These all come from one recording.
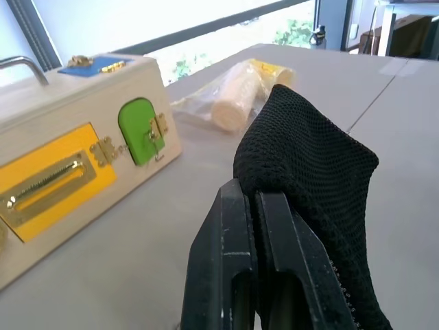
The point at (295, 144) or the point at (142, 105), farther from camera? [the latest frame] point at (142, 105)
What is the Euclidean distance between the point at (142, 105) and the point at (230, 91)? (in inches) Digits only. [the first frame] 5.2
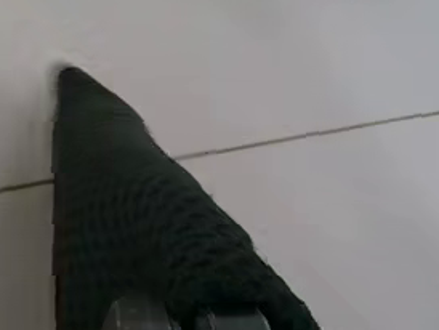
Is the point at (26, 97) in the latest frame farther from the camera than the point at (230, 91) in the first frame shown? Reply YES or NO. NO
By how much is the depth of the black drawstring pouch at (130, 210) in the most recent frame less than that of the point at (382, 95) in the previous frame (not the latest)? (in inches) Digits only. 12.6
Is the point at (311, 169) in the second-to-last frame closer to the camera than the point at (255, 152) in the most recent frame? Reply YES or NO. YES
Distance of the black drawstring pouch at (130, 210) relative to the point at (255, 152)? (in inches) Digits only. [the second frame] 6.5
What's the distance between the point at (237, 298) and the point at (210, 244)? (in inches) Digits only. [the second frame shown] 0.5
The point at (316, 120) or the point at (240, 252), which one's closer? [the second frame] point at (240, 252)
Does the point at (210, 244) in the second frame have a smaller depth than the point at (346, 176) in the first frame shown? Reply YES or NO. YES
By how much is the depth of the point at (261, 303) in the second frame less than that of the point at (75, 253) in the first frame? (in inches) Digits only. 7.4
